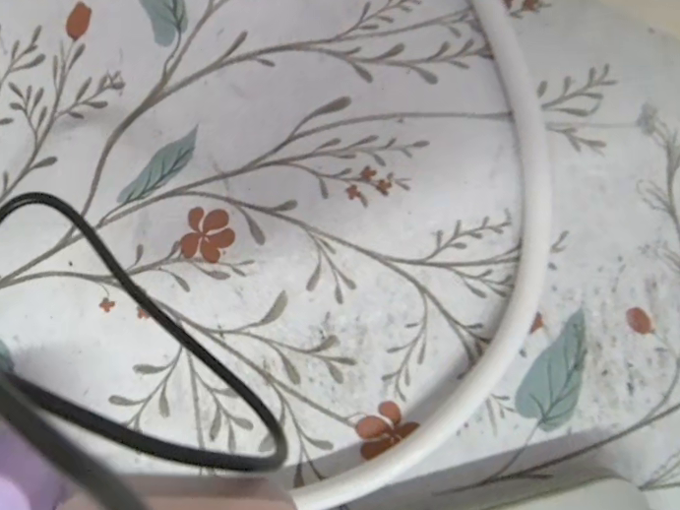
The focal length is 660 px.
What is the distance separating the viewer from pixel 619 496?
0.205 meters

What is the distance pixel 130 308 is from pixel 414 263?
83mm

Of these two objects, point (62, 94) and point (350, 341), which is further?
point (350, 341)

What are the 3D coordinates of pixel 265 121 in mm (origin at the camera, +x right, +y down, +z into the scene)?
(-23, -36, 191)

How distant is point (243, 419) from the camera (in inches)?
7.67

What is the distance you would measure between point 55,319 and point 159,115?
0.209 ft

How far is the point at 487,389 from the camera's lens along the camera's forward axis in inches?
7.96

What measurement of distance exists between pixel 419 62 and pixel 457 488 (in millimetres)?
116

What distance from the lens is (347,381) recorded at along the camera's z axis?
0.201m

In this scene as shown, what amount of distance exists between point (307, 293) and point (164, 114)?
6.4 cm

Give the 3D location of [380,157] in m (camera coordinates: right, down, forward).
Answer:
(0.010, -0.026, 0.199)

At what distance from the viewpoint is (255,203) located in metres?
0.192

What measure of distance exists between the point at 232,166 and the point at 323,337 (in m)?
0.053

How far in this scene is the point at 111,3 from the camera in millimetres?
179

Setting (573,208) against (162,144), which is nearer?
(162,144)

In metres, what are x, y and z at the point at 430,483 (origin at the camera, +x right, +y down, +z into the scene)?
(0.024, 0.062, 0.207)

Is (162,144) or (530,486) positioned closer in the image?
(162,144)

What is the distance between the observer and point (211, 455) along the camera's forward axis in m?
0.192

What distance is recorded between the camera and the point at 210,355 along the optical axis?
191mm

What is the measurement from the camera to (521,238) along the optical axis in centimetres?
20.9
